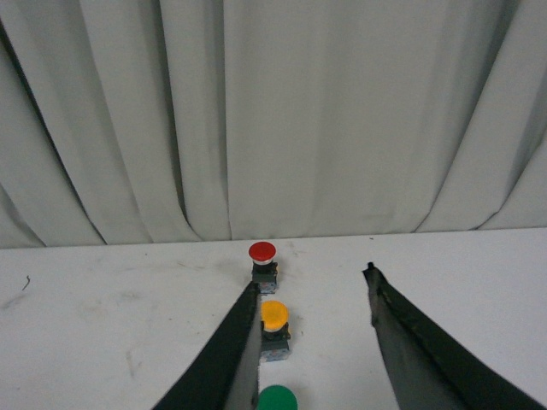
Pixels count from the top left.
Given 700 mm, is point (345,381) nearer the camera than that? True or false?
true
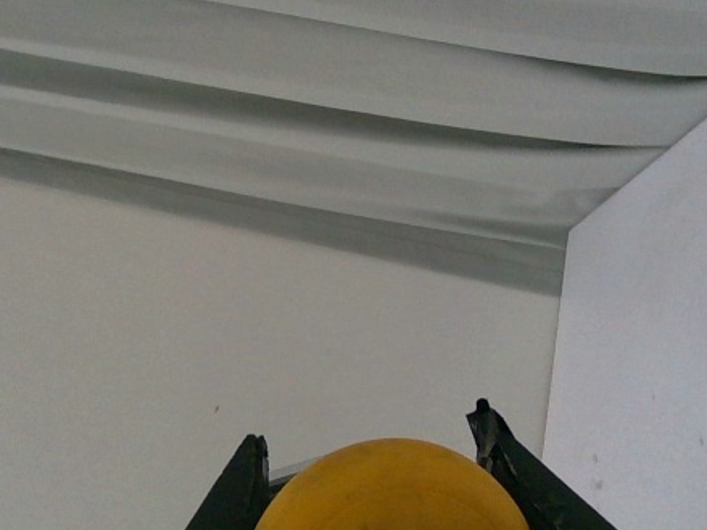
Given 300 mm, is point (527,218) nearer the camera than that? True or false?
false
